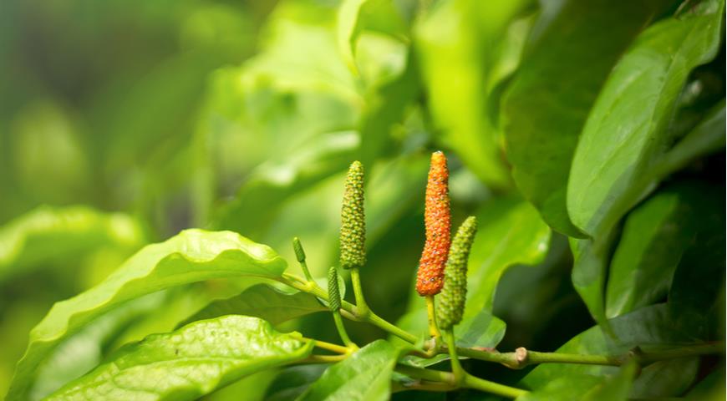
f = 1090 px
How do the broad green leaf at (486, 270) and the green stem at (347, 308) compare, which is closer to the camera? Reply in plain English. Measured from the camera, the closer of the broad green leaf at (486, 270) and the green stem at (347, 308) is the green stem.
Tell me the distance from the camera to the ripening pepper catkin at (434, 229). A rough figure will do. Reply in plain English. The distance from the camera to the ripening pepper catkin at (434, 229) is 33 centimetres.
The spot at pixel (604, 38) further away than the unripe pepper fruit at (456, 276)? True or false? true
Looking at this photo, is the spot at pixel (402, 195) farther from the camera than the spot at pixel (587, 209)? True or false? true
Estimate how far from the lens the green leaf at (625, 339) is. A rough figure will do. Reply in plain English. The green leaf at (625, 339) is at a depth of 34 centimetres.
What distance is the spot at pixel (724, 18) from the camera at? A rough figure will do. Reply in plain English. The camera is separated from the spot at pixel (724, 18) by 34 centimetres.
Any idea how far the spot at pixel (402, 195) is from the ripening pepper catkin at (434, 229)? A rough figure will do. Reply in plain English. In the real scene, the spot at pixel (402, 195) and the ripening pepper catkin at (434, 229) are separated by 18 centimetres, point to point.
